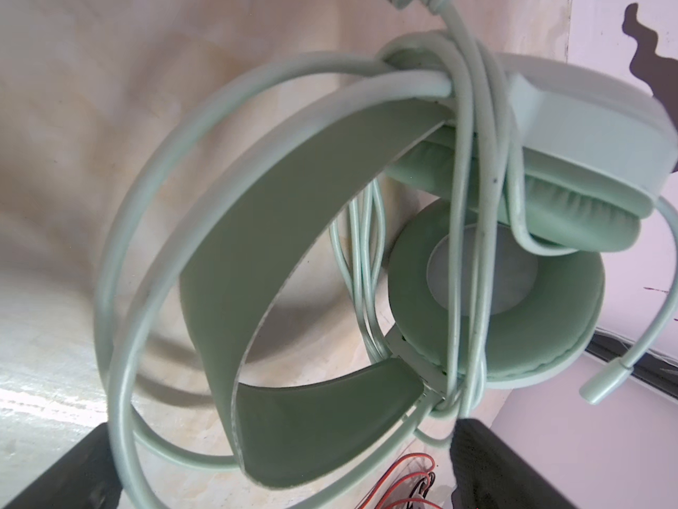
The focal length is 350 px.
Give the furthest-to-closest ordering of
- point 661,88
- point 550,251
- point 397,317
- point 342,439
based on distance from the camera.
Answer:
point 661,88
point 397,317
point 342,439
point 550,251

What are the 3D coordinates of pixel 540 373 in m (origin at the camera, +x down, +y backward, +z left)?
(0.048, -0.169, -0.085)

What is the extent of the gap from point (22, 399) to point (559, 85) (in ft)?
0.603

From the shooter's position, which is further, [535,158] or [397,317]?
[397,317]

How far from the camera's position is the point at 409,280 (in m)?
0.196

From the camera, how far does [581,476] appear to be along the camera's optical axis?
79.9cm

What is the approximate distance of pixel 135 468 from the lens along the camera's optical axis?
0.267 ft

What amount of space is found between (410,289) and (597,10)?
288 millimetres

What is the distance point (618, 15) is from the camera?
0.310m

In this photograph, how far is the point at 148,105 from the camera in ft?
0.308

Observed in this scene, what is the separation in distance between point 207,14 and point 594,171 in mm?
123

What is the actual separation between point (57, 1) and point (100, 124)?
0.087 ft

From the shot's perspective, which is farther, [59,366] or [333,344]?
[333,344]

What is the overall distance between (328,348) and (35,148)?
0.181m

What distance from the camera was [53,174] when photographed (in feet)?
0.273

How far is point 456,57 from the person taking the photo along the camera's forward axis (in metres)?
0.093

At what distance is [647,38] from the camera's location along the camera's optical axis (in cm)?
31.9

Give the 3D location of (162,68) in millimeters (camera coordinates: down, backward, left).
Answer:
(-50, -93, 51)

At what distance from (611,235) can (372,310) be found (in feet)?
0.378

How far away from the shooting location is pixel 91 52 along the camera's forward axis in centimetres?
7.9

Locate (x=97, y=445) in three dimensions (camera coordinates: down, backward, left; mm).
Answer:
(41, -74, 55)

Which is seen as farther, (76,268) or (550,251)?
(550,251)

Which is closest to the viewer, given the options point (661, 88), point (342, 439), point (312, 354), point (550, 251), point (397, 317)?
point (550, 251)
